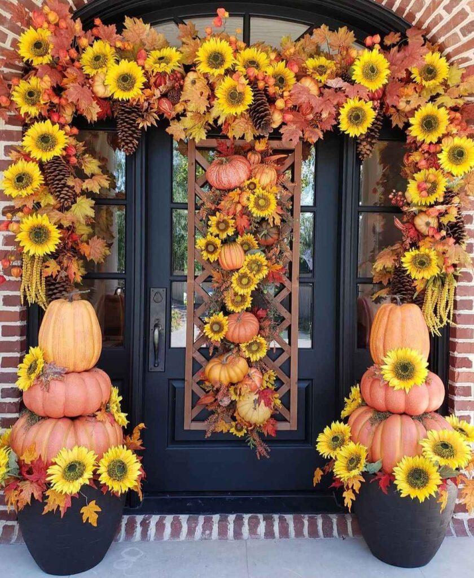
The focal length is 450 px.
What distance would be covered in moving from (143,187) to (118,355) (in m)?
0.97

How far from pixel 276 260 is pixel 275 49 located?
1.12 meters

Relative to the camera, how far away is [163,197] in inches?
104

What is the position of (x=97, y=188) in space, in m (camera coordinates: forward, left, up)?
(2.32, 0.72, 0.52)

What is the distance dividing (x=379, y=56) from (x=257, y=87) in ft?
2.02

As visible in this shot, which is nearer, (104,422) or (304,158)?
(104,422)

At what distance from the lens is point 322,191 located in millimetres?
2676

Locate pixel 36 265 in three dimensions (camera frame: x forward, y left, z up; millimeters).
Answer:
(2248, 998, 119)

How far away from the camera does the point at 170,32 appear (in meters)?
2.61

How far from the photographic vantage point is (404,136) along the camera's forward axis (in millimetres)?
2637

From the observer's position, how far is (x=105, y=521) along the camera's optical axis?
2.06 metres

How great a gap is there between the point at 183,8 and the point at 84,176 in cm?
110

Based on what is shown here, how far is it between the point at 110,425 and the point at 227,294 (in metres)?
0.91

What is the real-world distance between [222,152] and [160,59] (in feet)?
1.82

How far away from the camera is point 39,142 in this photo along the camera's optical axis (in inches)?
86.4

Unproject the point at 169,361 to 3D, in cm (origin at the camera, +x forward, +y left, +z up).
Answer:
(266, 40, -43)

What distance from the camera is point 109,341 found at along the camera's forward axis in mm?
2637

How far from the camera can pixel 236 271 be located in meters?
2.53

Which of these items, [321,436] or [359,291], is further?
[359,291]

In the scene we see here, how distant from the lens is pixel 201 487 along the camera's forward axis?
2.65 metres
